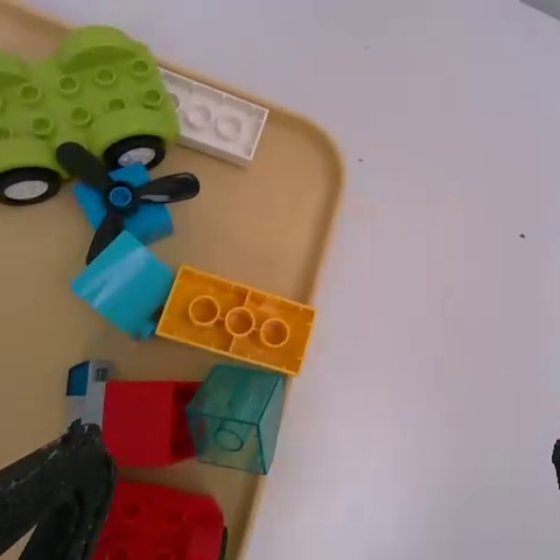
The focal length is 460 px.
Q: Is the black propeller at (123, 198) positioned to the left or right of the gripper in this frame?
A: left
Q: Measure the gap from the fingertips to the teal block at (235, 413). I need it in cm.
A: 9.9
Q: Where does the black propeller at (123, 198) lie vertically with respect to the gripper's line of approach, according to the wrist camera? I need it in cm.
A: up by 2.0
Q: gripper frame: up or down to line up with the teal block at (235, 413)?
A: down
